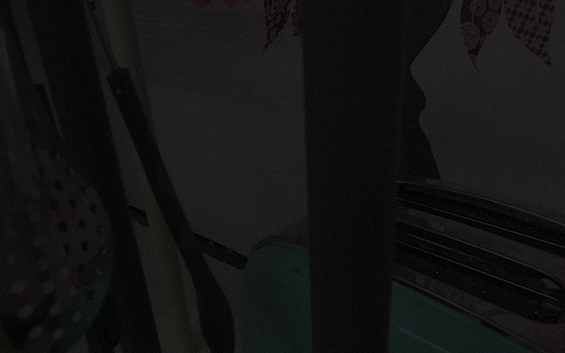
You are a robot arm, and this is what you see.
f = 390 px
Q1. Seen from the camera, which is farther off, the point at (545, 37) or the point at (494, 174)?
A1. the point at (494, 174)

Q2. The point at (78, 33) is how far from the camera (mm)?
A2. around 174 mm

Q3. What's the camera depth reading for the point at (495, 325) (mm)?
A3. around 161 mm

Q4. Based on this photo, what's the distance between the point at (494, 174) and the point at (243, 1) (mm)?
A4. around 339 mm

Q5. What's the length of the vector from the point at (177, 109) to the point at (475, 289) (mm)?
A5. around 509 mm

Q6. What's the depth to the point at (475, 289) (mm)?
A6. around 218 mm

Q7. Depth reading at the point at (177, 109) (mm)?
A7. around 621 mm

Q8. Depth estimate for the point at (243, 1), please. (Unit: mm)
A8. around 483 mm

